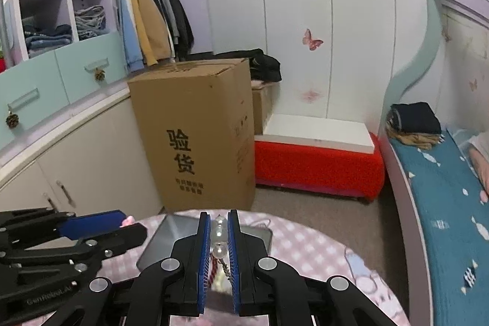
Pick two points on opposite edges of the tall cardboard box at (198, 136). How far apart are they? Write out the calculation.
Actual size: about 53.1 cm
Edges: (142, 140), (253, 133)
Size in the image = sqrt((253 - 142)^2 + (140 - 133)^2) = 111 px
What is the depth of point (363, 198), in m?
1.24
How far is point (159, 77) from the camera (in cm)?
81.8
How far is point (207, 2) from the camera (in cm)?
115.4
